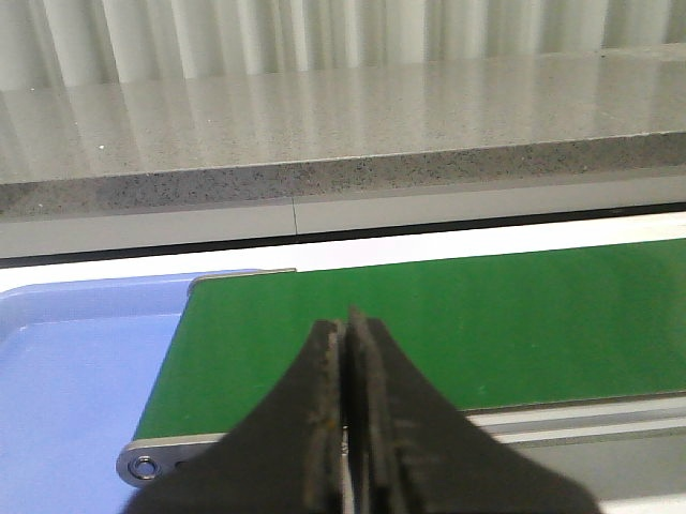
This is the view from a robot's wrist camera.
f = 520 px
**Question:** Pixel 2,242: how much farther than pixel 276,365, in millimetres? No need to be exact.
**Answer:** 274

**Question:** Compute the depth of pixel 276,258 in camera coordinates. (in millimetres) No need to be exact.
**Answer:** 554

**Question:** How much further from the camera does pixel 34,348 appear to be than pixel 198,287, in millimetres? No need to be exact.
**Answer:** 59

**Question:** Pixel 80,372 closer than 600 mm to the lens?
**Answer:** Yes

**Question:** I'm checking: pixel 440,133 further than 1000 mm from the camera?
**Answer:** No

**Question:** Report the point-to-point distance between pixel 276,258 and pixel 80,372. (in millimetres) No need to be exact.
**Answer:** 212

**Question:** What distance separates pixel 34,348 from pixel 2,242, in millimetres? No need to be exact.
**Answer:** 198

